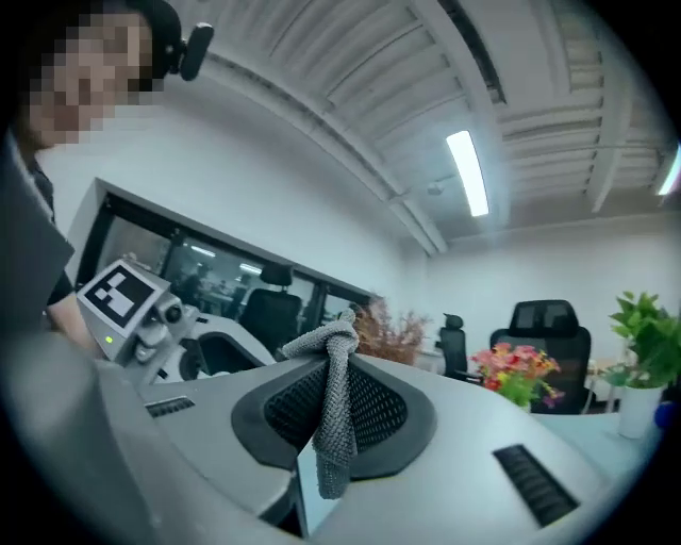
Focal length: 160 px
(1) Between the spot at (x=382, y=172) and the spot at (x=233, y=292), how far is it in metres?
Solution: Close to 2.14 m.
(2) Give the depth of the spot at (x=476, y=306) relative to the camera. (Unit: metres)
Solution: Close to 2.13 m.
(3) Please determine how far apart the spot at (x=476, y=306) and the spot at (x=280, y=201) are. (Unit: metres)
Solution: About 3.24 m, straight-line.
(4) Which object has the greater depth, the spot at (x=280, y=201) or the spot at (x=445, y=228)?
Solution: The spot at (x=445, y=228) is more distant.
